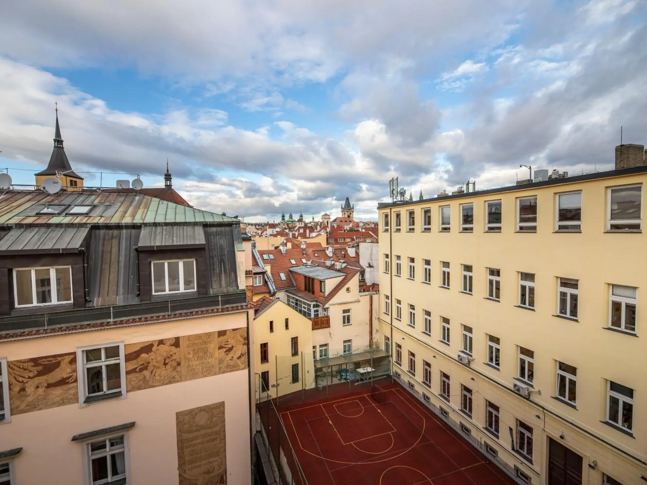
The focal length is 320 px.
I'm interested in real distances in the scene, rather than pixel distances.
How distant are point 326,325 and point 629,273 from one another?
1760 centimetres

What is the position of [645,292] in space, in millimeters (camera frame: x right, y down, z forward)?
(9739, 1520, 10101)

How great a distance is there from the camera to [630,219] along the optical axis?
34.3ft

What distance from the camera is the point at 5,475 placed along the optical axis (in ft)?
26.1

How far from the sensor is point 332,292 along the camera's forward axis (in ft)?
80.8

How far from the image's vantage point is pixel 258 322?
68.7 feet

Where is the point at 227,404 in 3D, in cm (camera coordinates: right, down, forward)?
(-305, 513, 1009)

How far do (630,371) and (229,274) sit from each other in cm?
1317

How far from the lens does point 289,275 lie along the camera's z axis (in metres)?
30.7

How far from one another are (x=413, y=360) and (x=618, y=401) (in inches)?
475

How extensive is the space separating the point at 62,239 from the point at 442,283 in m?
17.6

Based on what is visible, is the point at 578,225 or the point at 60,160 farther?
the point at 60,160

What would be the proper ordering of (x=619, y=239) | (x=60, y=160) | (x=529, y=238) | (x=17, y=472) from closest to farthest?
(x=17, y=472) → (x=619, y=239) → (x=529, y=238) → (x=60, y=160)

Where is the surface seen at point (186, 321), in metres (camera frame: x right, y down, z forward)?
(-4.07, 2.37, 9.48)

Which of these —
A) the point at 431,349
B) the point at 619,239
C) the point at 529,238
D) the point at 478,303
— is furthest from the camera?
the point at 431,349

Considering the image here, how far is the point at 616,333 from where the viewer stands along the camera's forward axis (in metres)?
10.9

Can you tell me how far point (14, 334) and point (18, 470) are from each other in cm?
352

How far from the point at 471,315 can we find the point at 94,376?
16.1 meters

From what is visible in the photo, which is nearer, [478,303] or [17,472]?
[17,472]

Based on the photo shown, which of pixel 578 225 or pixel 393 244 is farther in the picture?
pixel 393 244

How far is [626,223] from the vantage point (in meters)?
10.6

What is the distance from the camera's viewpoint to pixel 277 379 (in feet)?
71.2

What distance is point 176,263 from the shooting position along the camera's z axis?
9829mm
